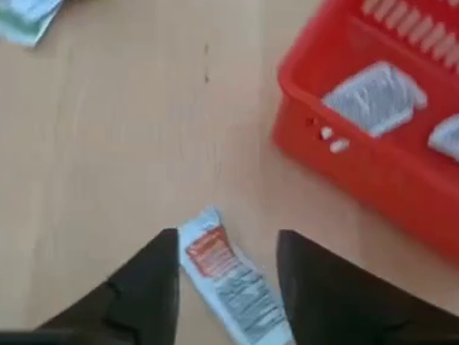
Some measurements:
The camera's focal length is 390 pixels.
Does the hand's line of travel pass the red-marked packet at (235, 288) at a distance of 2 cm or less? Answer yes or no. No
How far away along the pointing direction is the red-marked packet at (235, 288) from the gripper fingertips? Approx. 0.046 m
